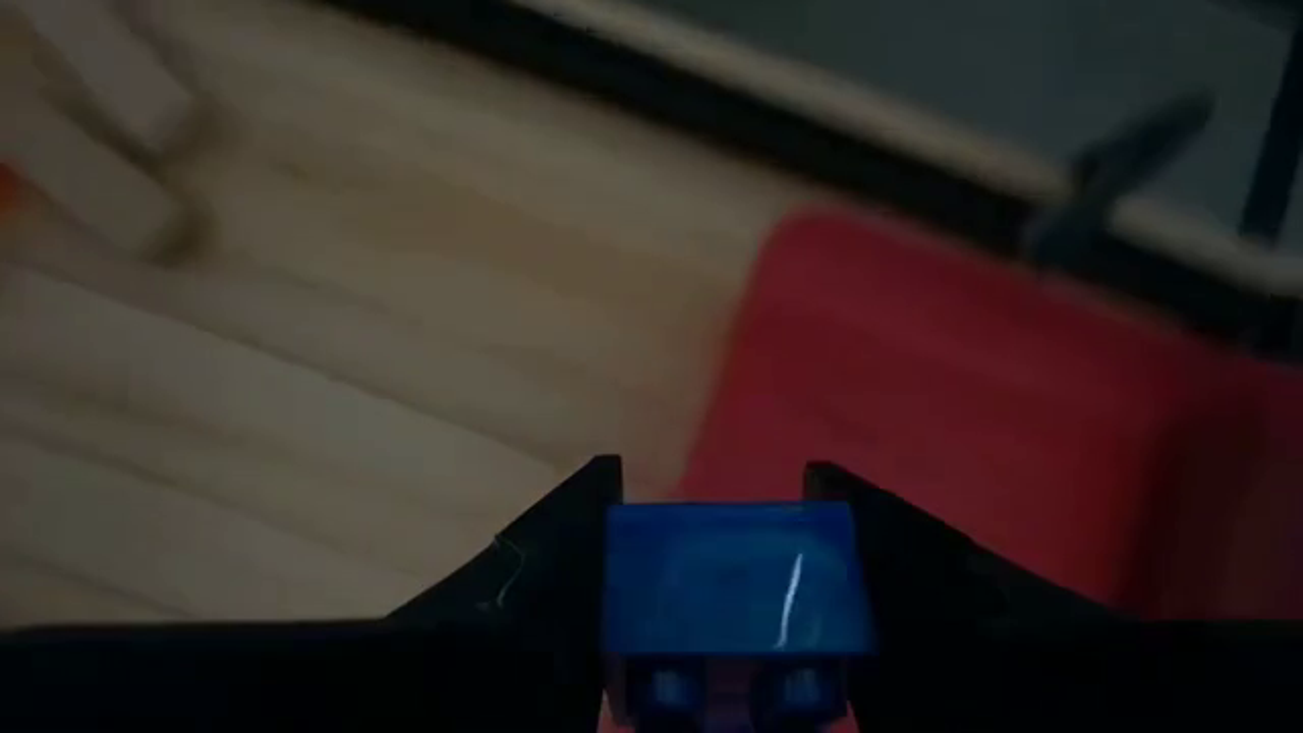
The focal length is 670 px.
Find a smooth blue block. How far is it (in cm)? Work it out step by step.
Pixel: (735, 577)
Edges: (608, 583), (861, 577)
Size in the image = √((861 − 608)² + (583 − 577)²) = 253 px
Physical size ≈ 2.8 cm
Depth = focal length × physical size ÷ size in the image = 670 × 2.8 ÷ 253 = 7.4 cm
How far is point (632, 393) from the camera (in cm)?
24.8
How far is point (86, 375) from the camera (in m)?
0.236
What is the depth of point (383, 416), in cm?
24.1
